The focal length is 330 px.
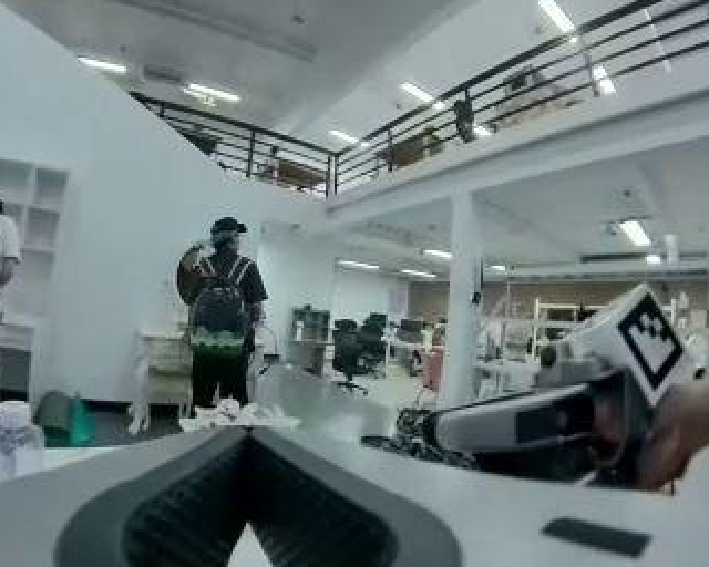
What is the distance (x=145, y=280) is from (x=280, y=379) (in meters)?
2.703

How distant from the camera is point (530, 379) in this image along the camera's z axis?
3.561m

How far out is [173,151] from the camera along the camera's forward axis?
7.927ft

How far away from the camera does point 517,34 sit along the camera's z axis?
15.094 feet

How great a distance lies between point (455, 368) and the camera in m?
3.223

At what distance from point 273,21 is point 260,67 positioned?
1287mm

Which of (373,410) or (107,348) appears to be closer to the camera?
(107,348)

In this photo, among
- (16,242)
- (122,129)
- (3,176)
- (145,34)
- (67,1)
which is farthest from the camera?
(145,34)

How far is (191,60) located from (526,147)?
20.384ft

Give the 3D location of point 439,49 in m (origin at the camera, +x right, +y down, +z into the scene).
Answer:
(1.681, -3.886, 5.167)

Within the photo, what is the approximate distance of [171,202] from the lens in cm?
242.0

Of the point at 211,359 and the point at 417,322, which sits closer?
the point at 211,359

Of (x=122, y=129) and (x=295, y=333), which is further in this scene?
(x=295, y=333)

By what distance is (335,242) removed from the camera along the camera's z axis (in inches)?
264.92

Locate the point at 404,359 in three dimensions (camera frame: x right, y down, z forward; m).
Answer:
(1.154, 1.719, 7.812)

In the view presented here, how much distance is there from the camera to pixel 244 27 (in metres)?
4.713

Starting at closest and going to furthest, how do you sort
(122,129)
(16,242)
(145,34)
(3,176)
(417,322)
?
1. (16,242)
2. (3,176)
3. (122,129)
4. (145,34)
5. (417,322)

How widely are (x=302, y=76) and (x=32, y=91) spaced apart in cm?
548.7

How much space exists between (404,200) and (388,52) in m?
2.388

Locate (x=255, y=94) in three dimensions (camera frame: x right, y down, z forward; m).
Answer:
(-2.014, -4.324, 6.660)

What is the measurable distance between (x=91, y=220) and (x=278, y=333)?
4112 mm

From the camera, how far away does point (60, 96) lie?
1717 millimetres

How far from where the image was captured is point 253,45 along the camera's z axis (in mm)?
5168
